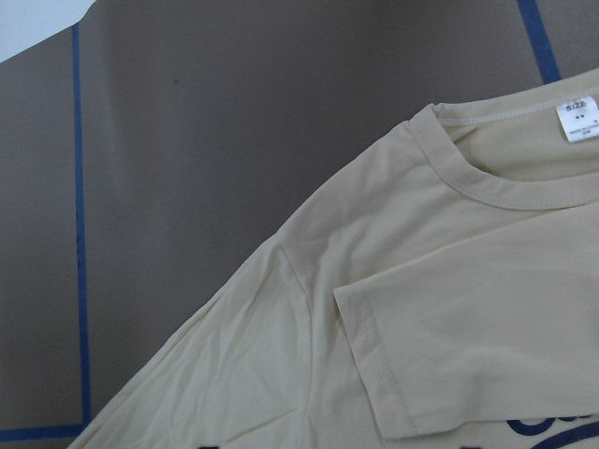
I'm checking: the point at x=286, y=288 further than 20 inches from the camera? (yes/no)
No.
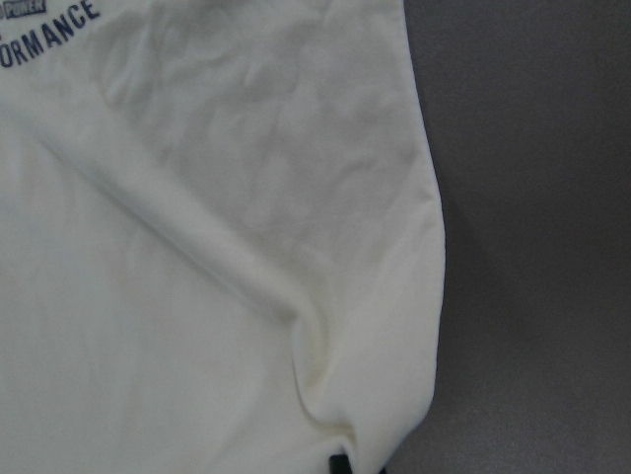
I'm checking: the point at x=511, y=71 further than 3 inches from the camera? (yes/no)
Yes.
